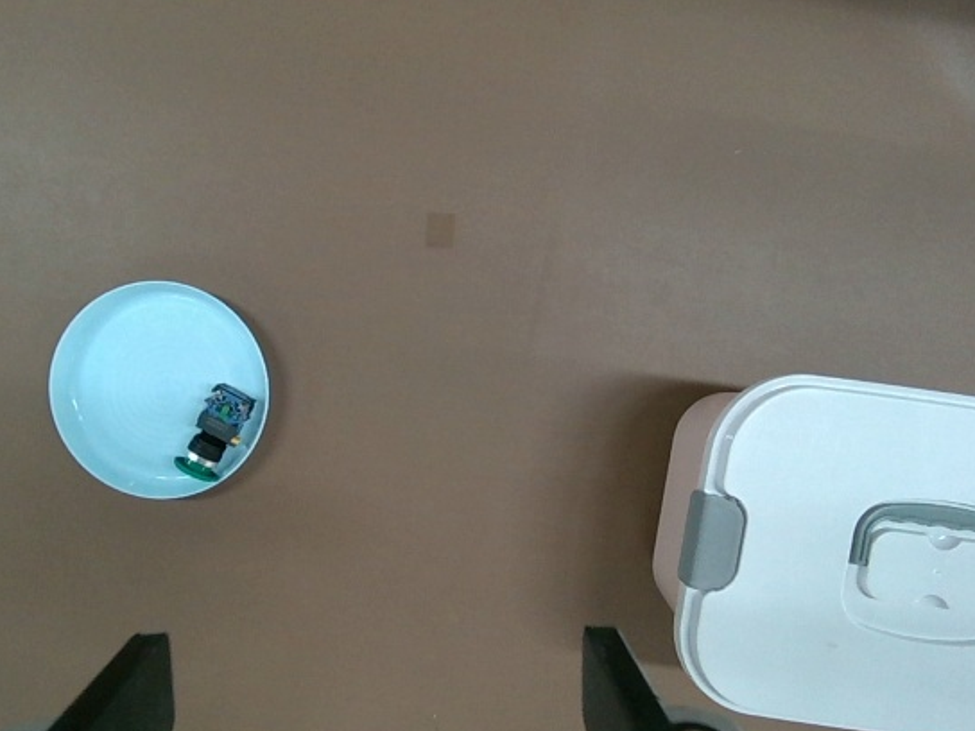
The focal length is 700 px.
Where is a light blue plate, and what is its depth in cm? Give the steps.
Position in the image: (146, 352)
Opposite edges: (49, 390), (267, 390)
Apparent size = 267 − 49 = 218 px
Real size ≈ 18.4 cm
Depth = focal length × real size / apparent size = 700 × 18.4 / 218 = 59.1 cm
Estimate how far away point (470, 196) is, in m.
0.595
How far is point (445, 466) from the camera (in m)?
0.610
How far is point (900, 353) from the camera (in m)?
0.609
